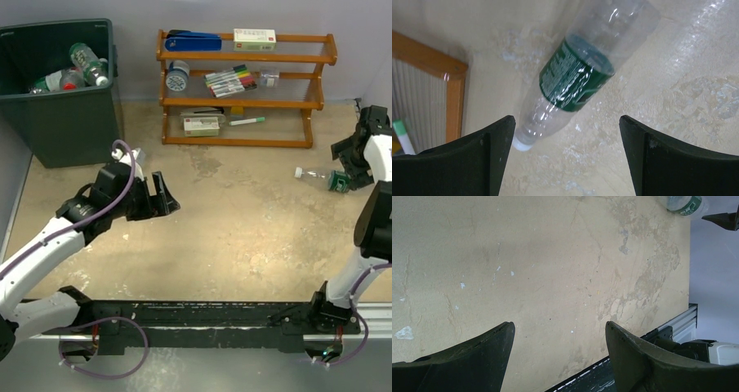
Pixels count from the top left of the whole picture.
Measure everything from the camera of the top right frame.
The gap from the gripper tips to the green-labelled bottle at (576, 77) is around 3.7 centimeters.
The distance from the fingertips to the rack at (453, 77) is 16.9 centimeters.
